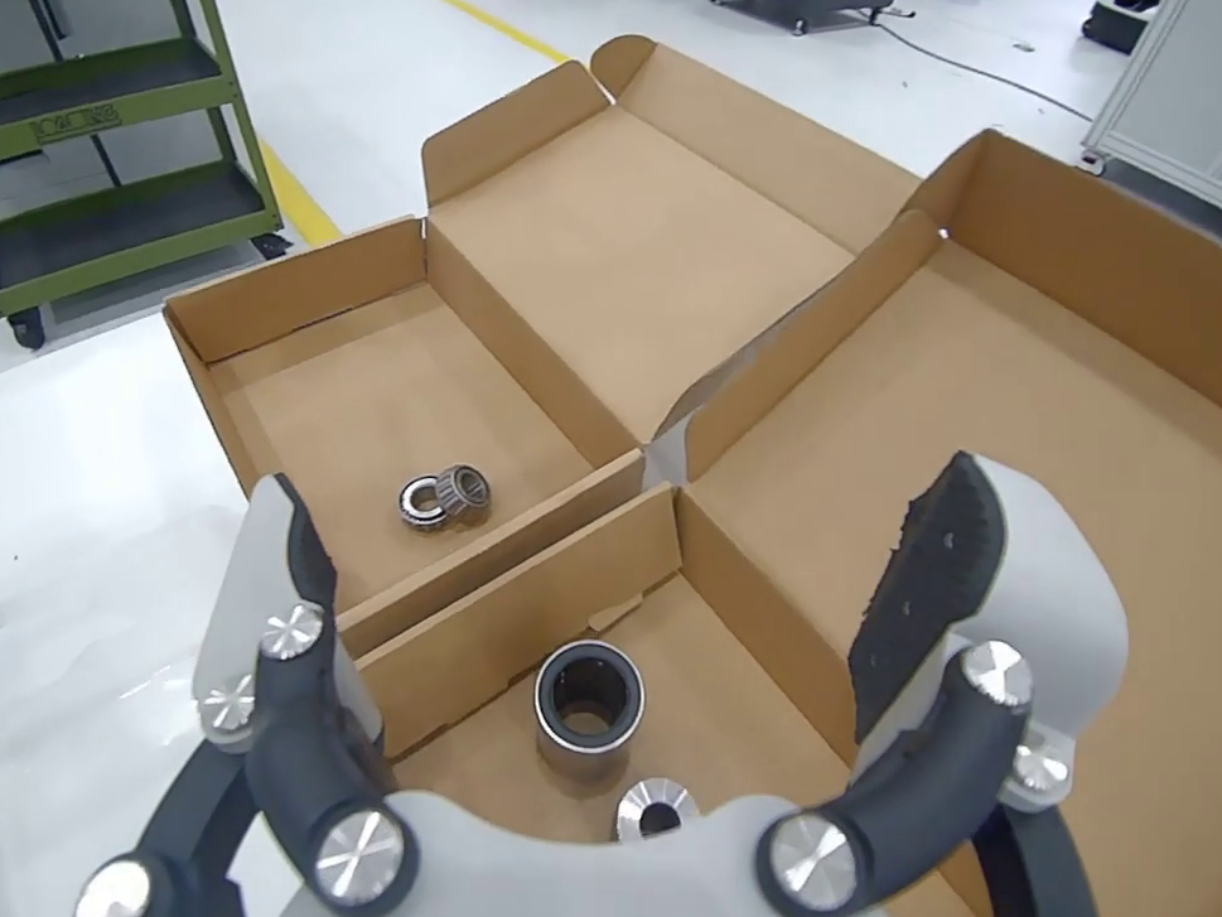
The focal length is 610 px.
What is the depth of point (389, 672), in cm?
28.5
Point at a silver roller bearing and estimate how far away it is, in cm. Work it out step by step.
Pixel: (653, 805)
Edges: (614, 819), (689, 795)
Span in the image = √((689 − 614)² + (819 − 795)²) = 79 px
Real span ≈ 3.5 cm
Depth = focal length × real span / span in the image = 610 × 3.5 / 79 = 27.0 cm
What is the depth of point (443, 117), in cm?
205.3
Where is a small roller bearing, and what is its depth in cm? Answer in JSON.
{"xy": [463, 491], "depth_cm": 40.3}
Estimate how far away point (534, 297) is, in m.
0.443
